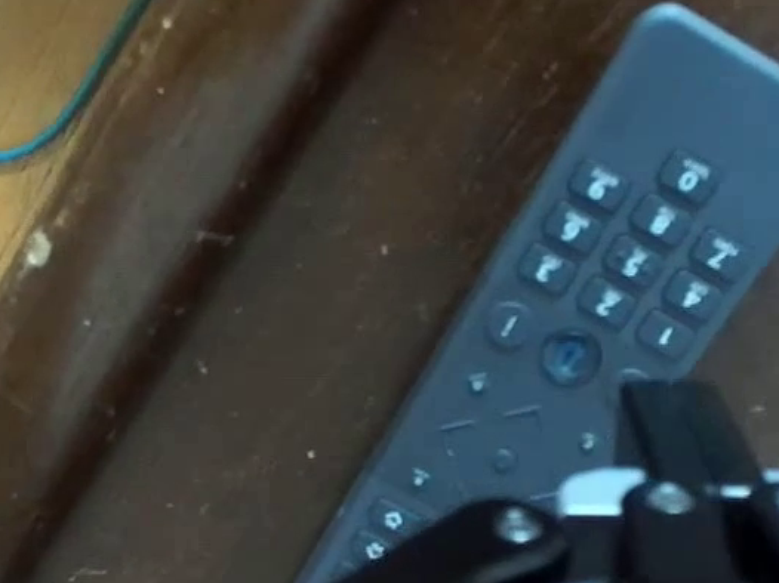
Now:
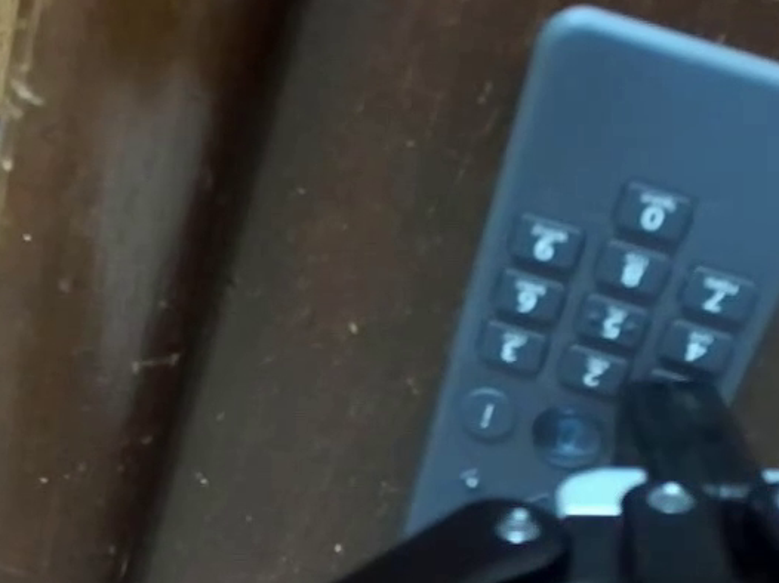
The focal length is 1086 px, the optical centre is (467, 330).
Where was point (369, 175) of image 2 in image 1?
[436, 119]
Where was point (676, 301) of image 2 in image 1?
[687, 254]
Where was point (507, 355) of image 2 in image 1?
[540, 275]
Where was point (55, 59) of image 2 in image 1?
out of view
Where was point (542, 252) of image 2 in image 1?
[595, 192]
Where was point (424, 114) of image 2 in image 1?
[496, 78]
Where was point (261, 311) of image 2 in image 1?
[306, 220]
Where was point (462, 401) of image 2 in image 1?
[490, 311]
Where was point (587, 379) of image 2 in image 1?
[600, 308]
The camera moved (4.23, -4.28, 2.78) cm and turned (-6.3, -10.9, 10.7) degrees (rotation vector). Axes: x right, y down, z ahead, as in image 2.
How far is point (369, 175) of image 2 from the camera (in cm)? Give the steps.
Same point in image 1: (436, 119)
Lens distortion: small
Corrected for the turn = (436, 119) rotated by (6.3, 10.9, -10.7) degrees = (593, -20)
Parallax in x = 593 − 369 = 224 px
Pixels from centre = 593 − 467 = 126 px
Depth = (focal length × move right − pixels from centre × move ahead) / parallax = (1086 × 4.23 − 126 × 2.78) / 224 = (4593.78 − 350.28) / 224 = 4243.5 / 224 = 18.9 cm
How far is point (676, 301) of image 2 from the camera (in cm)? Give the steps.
Same point in image 1: (687, 254)
Lens distortion: small
Corrected for the turn = (687, 254) rotated by (6.3, 10.9, -10.7) degrees = (887, 62)
Parallax in y = 62 − 301 = -239 px
Pixels from centre = 62 − 330 = -268 px
Depth = (focal length × move down − pixels from centre × move ahead) / parallax = (1086 × (-4.28) − (-268) × 2.78) / (-239) = (-4648.08 − (-745.04)) / (-239) = -3903.04 / (-239) = 16.3 cm
